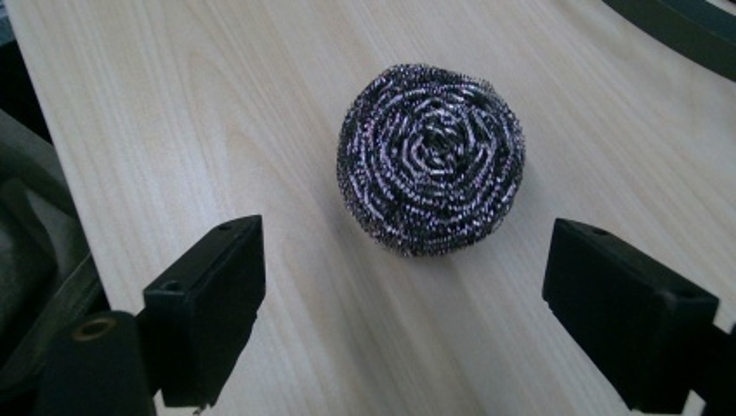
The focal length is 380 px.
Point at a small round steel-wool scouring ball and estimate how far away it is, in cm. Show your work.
Location: (431, 153)
Endpoints: (405, 255), (451, 72)
Span in the image = √((451 - 405)² + (255 - 72)²) = 189 px
Real span ≈ 6.0 cm
Distance from the camera = focal length × real span / span in the image = 380 × 6.0 / 189 = 12.1 cm
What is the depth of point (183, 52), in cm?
16.5
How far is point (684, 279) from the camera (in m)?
0.07
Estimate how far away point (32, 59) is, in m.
0.17
